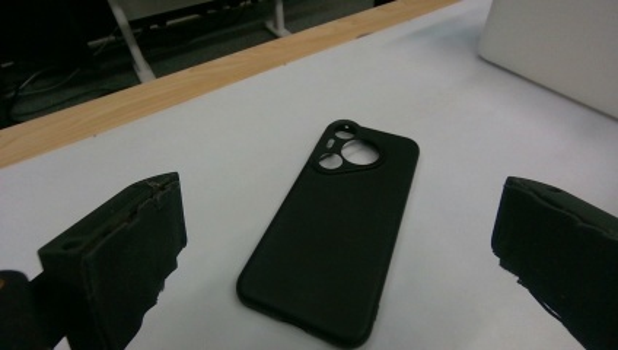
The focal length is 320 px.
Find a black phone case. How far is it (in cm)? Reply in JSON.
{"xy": [312, 277], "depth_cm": 17.7}
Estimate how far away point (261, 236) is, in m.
0.194
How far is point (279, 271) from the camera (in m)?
0.179
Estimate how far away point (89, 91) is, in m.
1.455
